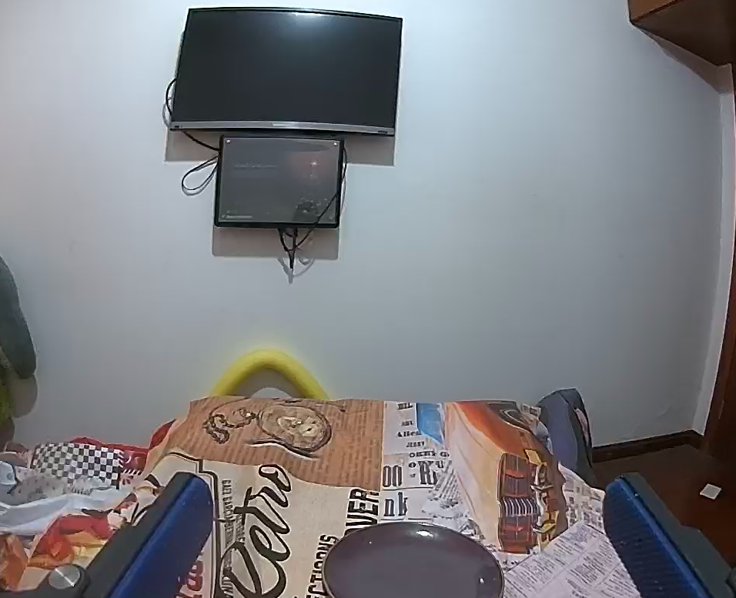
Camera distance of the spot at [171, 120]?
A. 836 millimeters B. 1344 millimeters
B
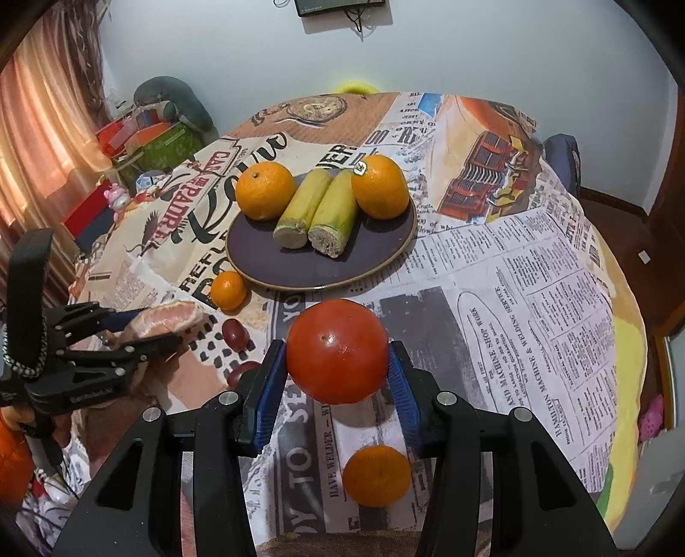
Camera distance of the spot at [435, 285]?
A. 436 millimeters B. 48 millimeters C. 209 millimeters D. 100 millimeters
C
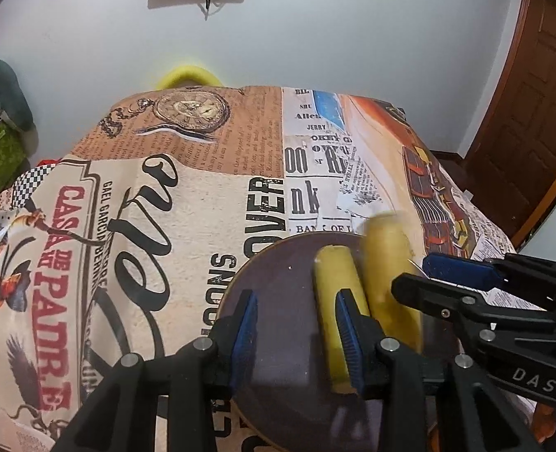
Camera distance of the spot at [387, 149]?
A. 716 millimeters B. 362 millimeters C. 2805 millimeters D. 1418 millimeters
B
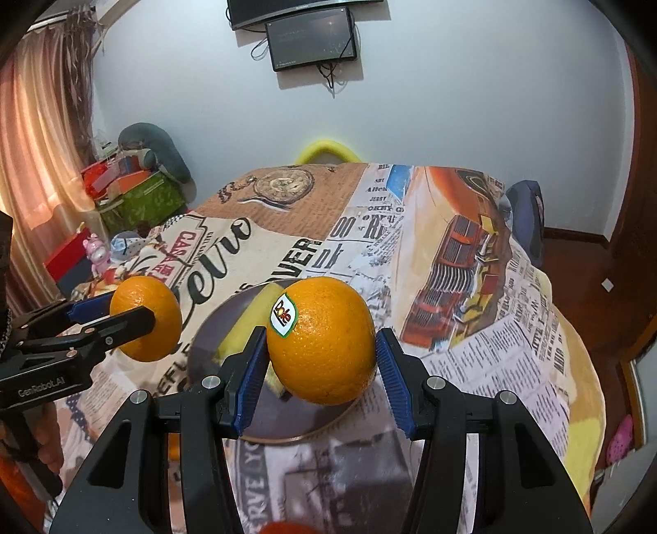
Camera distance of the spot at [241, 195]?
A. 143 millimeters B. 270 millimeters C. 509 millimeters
C
